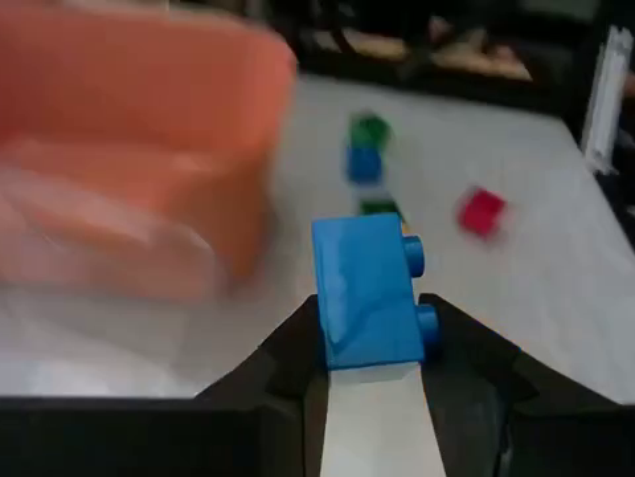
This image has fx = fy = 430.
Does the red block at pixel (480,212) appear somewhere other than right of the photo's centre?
no
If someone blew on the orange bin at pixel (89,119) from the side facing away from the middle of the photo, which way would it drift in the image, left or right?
right
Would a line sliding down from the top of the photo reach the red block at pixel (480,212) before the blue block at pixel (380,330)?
yes
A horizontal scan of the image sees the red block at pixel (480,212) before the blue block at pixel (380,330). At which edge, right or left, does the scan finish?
left
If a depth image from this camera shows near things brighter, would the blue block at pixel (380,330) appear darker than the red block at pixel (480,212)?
no
